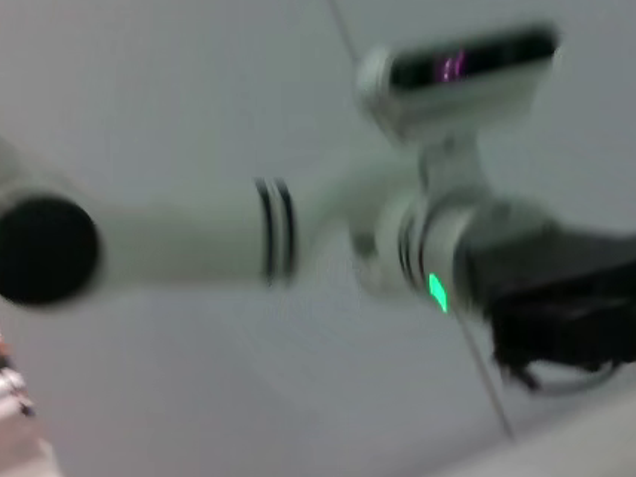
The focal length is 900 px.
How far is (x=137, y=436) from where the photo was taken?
874 mm

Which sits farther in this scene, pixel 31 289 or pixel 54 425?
pixel 54 425

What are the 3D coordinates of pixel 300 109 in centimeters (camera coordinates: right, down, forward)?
(-1.7, -12.5, 86.7)

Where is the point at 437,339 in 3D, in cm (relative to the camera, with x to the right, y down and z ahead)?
(12.1, 10.3, 91.1)

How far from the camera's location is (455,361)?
35.94 inches

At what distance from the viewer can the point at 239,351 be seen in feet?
2.880

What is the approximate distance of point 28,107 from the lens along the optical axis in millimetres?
835

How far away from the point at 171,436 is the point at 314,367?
5.84 inches

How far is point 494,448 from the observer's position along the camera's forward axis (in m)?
0.837

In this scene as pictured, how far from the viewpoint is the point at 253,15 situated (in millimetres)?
850

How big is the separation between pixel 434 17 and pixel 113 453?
1.704 ft

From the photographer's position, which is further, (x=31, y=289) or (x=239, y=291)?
(x=239, y=291)

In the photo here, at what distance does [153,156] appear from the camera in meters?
0.854

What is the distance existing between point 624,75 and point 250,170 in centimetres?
39.6

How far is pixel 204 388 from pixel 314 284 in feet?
0.469

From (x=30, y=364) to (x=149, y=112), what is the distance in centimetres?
25.5

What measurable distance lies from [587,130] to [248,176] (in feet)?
1.150

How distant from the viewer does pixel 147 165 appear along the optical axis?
0.854m

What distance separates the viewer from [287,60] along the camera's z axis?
86.0cm

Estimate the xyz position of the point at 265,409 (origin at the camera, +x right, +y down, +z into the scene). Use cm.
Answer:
(-5.1, 16.6, 88.6)

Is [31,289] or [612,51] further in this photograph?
[612,51]
